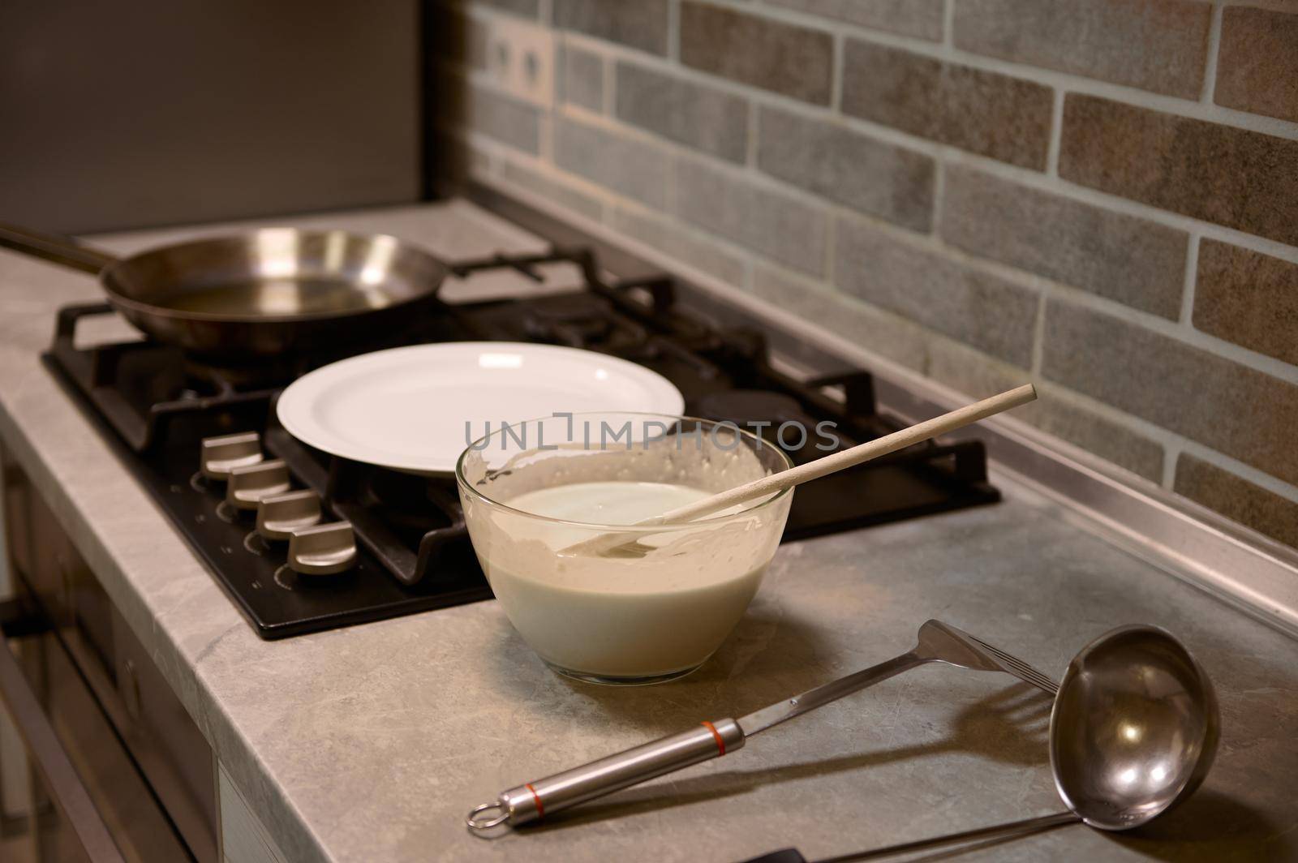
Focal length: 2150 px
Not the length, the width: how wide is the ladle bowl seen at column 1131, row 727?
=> 0.094 m
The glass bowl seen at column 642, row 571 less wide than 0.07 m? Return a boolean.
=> False
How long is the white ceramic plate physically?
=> 0.240 m
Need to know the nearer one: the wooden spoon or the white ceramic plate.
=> The wooden spoon
